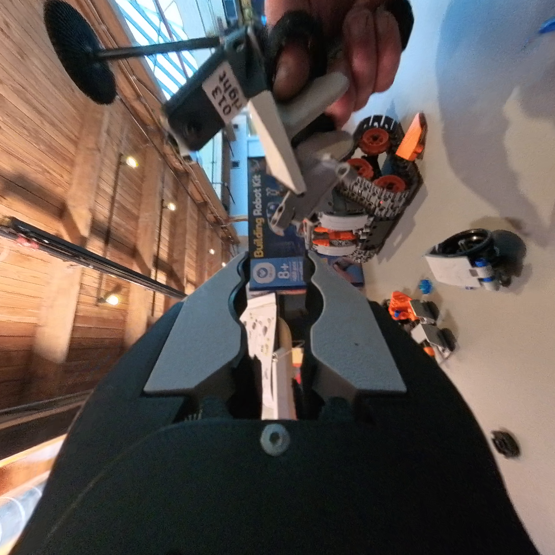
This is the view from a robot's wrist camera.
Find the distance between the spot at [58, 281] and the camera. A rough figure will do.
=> around 246 centimeters
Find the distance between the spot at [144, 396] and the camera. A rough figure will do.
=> around 6 centimeters
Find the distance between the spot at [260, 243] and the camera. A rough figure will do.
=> around 48 centimeters
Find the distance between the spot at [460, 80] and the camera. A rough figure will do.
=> around 18 centimeters
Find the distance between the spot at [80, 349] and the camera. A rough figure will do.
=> around 279 centimeters
